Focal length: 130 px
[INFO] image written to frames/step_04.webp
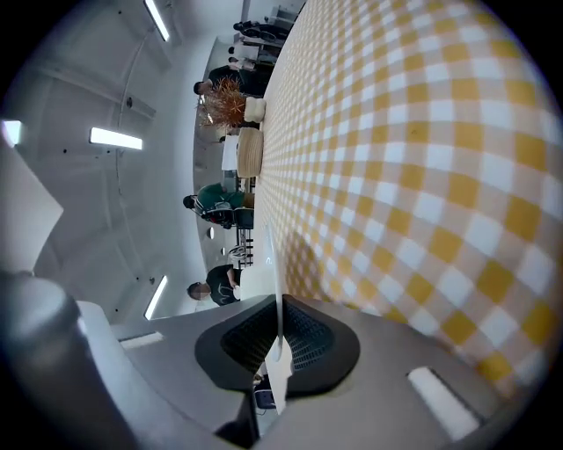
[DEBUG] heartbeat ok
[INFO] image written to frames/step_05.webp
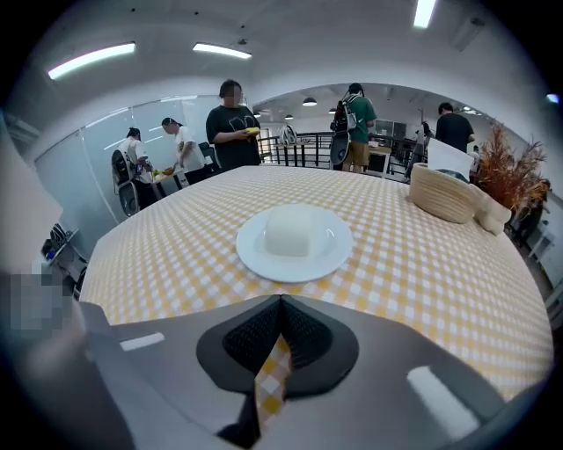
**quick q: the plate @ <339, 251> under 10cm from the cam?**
no

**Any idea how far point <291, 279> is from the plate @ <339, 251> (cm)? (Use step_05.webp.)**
7.3

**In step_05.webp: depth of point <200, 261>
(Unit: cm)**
18.0

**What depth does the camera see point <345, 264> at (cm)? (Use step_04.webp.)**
8.2

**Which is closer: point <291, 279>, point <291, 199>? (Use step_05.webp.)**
point <291, 279>

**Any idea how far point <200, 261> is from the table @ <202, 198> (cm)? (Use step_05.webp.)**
29.9

